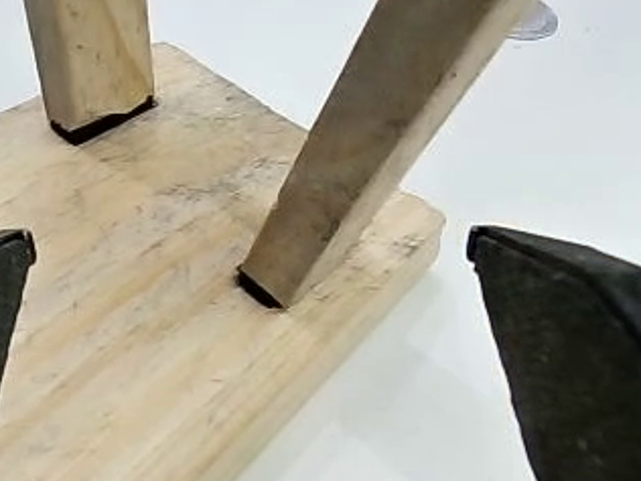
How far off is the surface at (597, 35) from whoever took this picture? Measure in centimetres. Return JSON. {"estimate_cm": 33.9}
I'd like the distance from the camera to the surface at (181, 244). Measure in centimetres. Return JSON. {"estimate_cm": 17.9}
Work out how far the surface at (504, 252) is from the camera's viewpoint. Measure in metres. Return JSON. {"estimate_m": 0.094}
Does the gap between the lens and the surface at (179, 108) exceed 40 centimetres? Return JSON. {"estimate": false}
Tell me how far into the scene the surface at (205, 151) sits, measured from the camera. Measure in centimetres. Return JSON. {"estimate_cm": 20.5}
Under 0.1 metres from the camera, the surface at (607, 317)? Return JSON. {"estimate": true}
